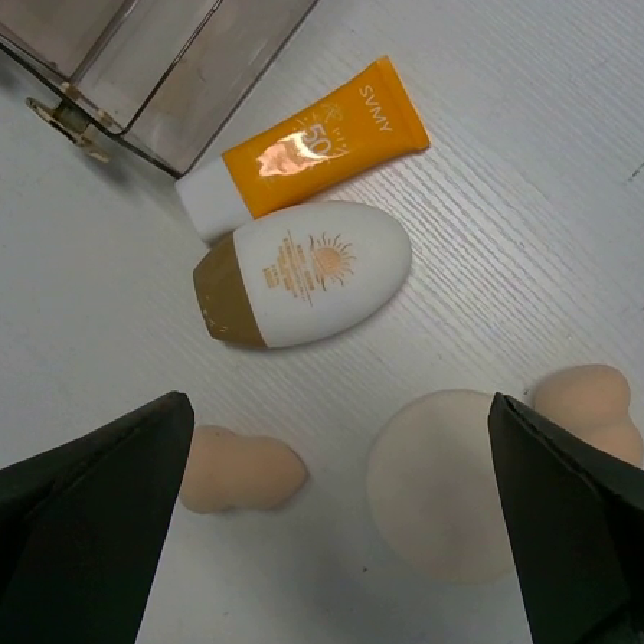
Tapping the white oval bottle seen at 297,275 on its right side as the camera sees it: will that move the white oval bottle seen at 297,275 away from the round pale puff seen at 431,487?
Yes.
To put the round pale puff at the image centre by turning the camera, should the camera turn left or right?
Right.
